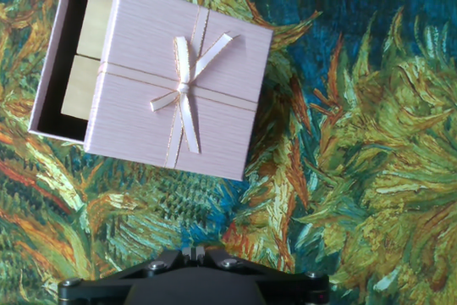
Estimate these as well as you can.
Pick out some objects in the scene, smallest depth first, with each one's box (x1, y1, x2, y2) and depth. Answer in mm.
- pink gift box: [83, 0, 273, 180], 346 mm
- beige block: [61, 56, 100, 120], 366 mm
- beige block: [77, 0, 112, 58], 368 mm

